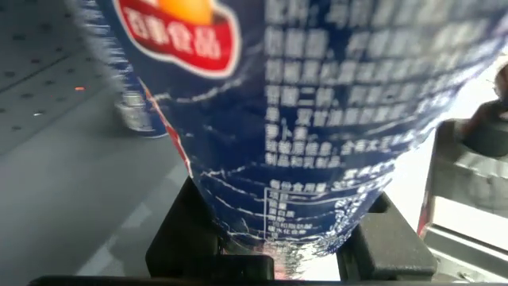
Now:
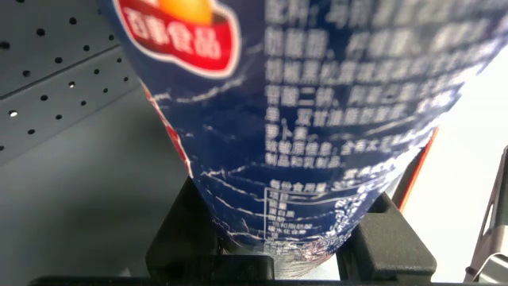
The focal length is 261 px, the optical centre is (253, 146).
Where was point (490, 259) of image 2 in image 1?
[426, 230]
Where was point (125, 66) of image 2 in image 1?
[37, 99]
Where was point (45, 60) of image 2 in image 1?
out of view
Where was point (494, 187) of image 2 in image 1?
[429, 161]
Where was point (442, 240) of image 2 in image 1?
hidden
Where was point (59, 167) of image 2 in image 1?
out of view
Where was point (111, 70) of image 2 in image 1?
[20, 106]
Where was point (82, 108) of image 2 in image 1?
out of view
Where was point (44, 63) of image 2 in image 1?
out of view
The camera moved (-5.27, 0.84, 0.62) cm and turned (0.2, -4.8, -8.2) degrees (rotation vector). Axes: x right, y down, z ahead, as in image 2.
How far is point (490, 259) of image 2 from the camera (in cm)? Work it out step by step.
Match in image 1: (426, 230)
Lens distortion: small
Corrected for the turn = (426, 230) rotated by (-0.2, 4.8, 8.2) degrees = (444, 263)
Shift in x = 444 - 490 = -46 px
Pixels from centre = 444 - 253 = 191 px
Depth = (focal length * move right - pixels from centre * move ahead) / shift = (261 * (-5.27) - 191 * 0.62) / (-46) = (-1375.47 - 118.42) / (-46) = -1493.89 / (-46) = 32.5 cm
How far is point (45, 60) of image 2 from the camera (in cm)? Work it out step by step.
Match in image 1: out of view, so can't triangulate
Depth by eye: about 20.8 cm
